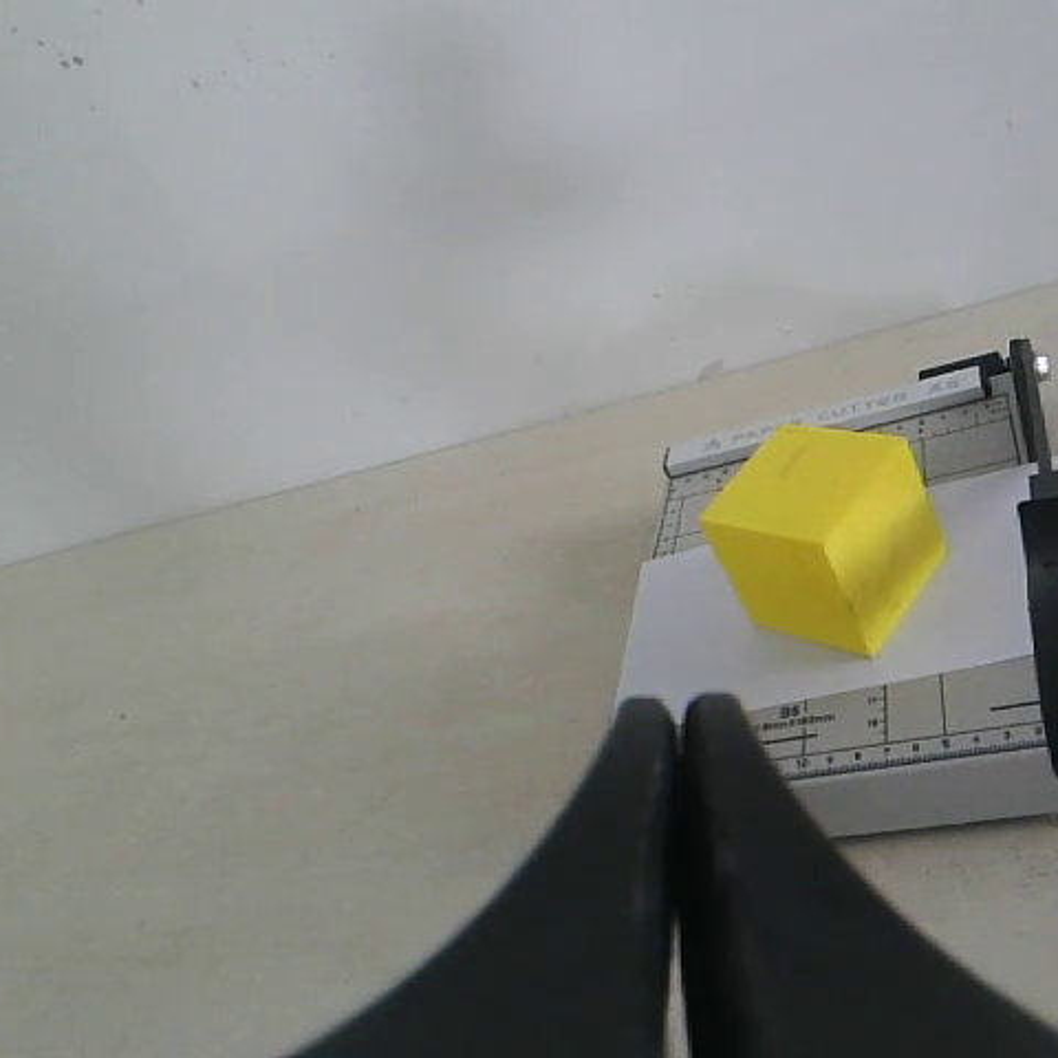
If air were blown at the yellow cube at pixel (827, 541) from the photo's middle outward, which way would the yellow cube at pixel (827, 541) be pushed, right or left? Format: JSON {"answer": "right"}
Relative to the yellow cube at pixel (827, 541), is the camera's pointing error a leftward one? Format: JSON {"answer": "yes"}
